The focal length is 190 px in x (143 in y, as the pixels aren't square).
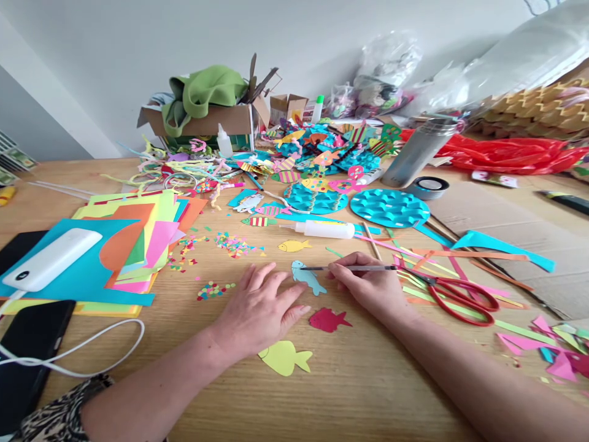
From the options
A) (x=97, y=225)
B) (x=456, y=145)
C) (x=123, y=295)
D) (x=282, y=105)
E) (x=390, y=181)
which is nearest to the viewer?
(x=123, y=295)

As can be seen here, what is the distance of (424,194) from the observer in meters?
0.487

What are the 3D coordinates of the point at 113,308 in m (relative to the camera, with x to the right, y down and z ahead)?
(-0.277, 0.180, 0.247)

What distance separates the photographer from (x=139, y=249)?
315mm

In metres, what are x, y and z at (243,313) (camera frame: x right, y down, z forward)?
(-0.064, 0.154, 0.234)

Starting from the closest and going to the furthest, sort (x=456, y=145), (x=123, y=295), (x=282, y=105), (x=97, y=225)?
(x=123, y=295) → (x=97, y=225) → (x=456, y=145) → (x=282, y=105)

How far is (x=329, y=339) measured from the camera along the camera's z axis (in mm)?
269

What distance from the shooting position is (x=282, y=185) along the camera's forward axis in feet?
1.657

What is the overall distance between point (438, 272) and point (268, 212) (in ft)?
1.065

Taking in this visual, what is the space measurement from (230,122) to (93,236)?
52.0 cm

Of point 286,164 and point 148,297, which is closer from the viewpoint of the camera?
point 148,297

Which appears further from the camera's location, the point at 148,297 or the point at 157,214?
the point at 157,214

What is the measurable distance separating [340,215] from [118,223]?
0.488 metres

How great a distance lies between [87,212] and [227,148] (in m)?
0.450

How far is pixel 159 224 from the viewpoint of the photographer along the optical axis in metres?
0.365

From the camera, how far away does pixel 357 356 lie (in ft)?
0.855

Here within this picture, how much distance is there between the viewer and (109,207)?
38.4 cm

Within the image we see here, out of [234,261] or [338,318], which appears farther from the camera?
[234,261]

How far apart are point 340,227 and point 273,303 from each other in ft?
0.695

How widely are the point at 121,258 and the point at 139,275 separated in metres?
0.064

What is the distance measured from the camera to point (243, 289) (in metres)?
0.270

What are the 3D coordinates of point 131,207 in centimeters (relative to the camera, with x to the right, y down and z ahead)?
(-38.4, -4.3, 38.7)

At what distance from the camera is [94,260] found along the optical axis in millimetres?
290
